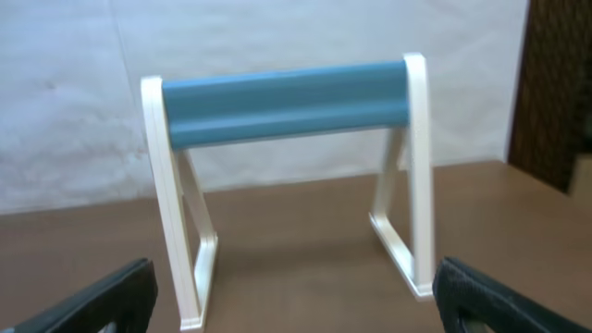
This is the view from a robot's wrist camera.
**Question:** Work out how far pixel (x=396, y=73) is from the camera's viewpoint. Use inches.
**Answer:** 12.9 inches

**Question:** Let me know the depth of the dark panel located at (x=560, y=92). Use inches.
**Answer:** 27.9 inches

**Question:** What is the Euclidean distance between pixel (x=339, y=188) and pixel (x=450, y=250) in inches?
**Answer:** 9.9 inches

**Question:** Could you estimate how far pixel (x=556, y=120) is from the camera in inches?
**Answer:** 28.9 inches

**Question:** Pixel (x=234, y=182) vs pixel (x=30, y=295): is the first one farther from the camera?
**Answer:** yes

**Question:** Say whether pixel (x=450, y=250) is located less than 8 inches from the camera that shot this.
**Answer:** no

